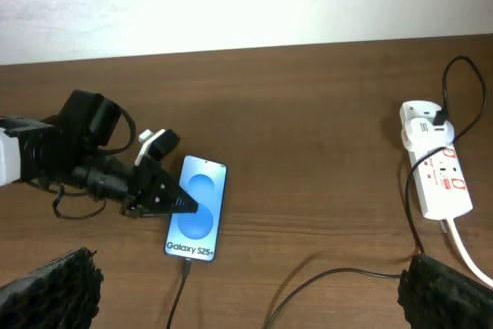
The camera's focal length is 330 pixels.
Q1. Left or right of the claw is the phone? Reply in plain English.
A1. Left for the phone.

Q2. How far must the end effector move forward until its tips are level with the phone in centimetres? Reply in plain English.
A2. Roughly 31.1cm ahead of the tips.

